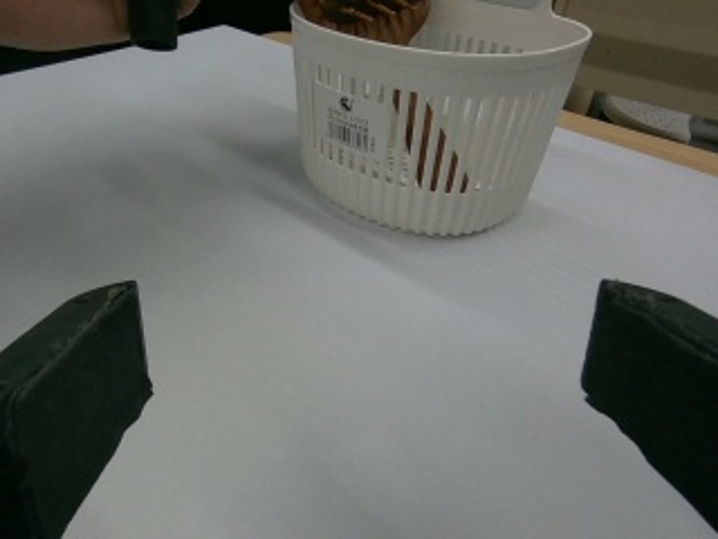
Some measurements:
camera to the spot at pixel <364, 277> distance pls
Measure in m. About 0.252 metres
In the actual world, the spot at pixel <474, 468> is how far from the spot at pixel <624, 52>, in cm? About 140.8 centimetres
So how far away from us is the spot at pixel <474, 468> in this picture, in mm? About 175 millimetres
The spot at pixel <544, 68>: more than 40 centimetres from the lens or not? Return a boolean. False
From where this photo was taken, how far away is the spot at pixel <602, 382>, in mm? About 89 millimetres
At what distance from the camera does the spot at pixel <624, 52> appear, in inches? About 50.2 inches
